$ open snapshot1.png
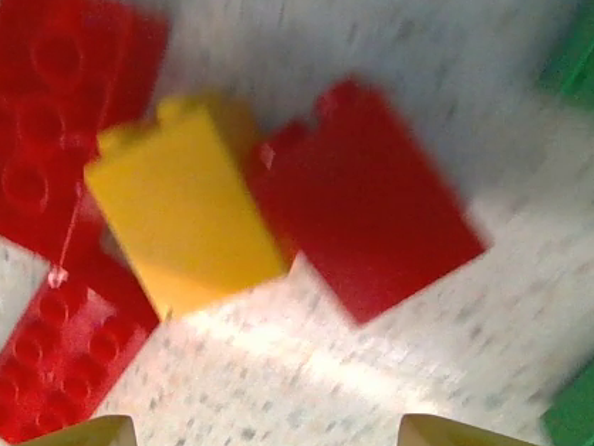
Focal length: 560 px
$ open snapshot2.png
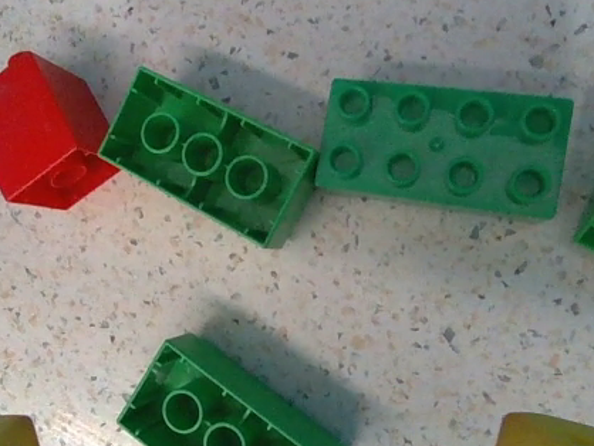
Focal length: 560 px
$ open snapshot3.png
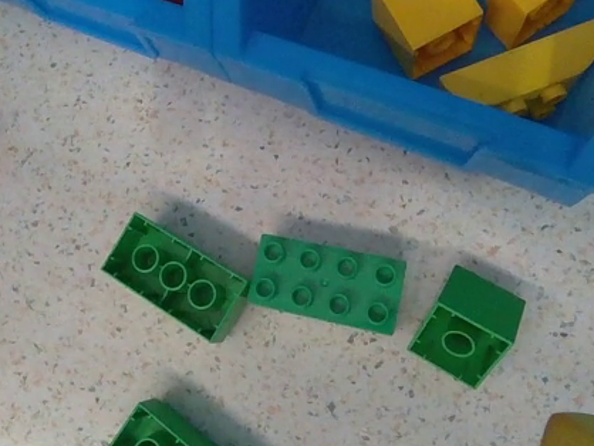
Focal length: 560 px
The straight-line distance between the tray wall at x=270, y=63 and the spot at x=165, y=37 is 4.9 cm.
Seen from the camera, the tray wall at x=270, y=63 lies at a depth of 22.2 cm.
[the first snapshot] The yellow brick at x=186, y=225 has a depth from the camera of 11.6 cm.
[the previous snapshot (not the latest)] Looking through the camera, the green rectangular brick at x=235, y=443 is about 16.6 cm away.
